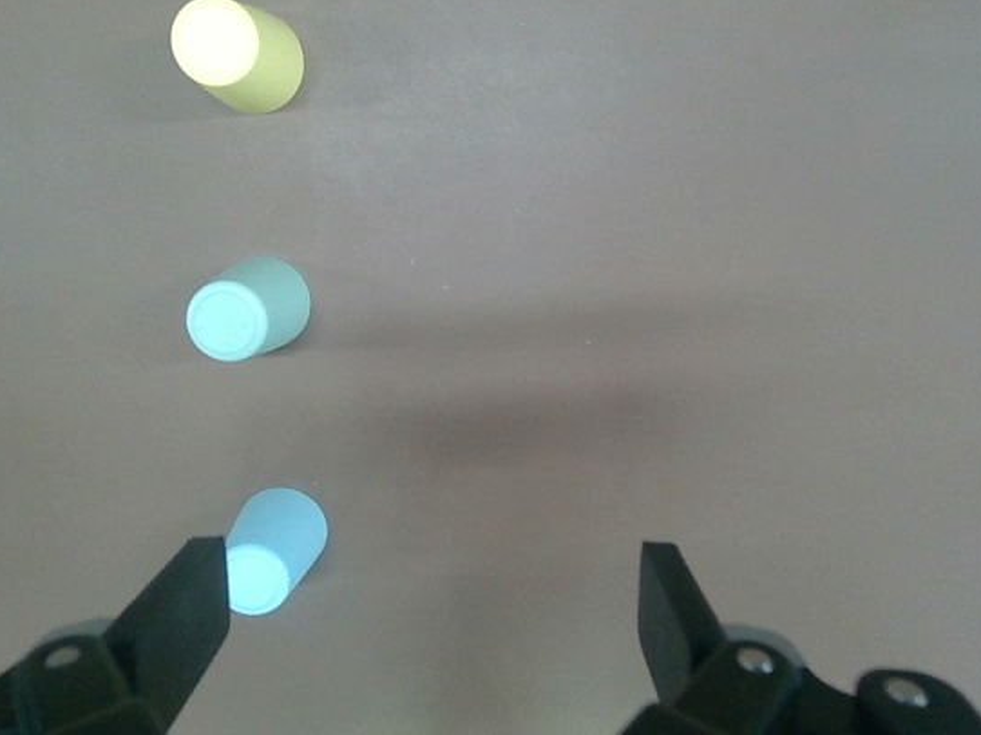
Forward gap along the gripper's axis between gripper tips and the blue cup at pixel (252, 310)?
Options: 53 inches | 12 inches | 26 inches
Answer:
12 inches
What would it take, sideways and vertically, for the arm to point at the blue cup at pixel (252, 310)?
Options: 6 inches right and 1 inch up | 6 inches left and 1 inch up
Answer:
6 inches left and 1 inch up
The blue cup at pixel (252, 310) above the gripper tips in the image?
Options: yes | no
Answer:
yes
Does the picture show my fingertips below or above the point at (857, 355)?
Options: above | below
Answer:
below
